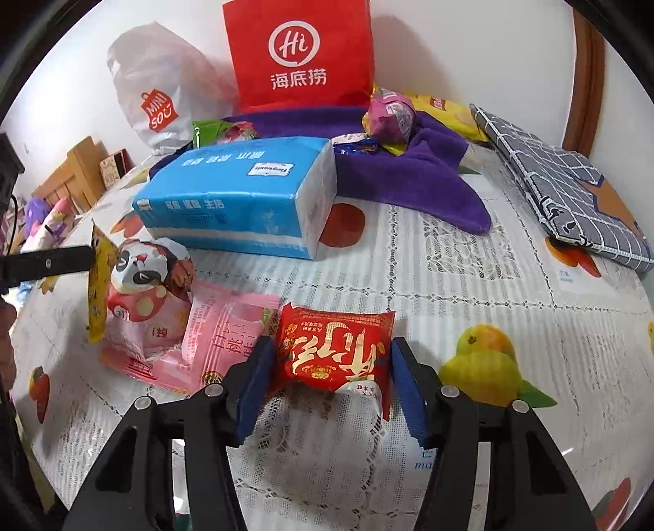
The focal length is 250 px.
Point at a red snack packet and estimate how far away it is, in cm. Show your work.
Pixel: (333, 347)
Endpoints: (278, 357), (390, 365)
Apparent span = √((390 - 278)² + (365 - 357)²) = 112 px
Physical span ≈ 4.9 cm
Depth = focal length × physical span / apparent span = 250 × 4.9 / 112 = 10.9 cm
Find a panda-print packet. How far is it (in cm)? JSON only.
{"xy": [143, 286], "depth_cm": 9.8}
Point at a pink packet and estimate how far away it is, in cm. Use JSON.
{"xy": [220, 339], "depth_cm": 10.6}
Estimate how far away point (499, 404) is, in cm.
9.6
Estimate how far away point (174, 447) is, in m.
0.088
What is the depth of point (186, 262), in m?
0.126
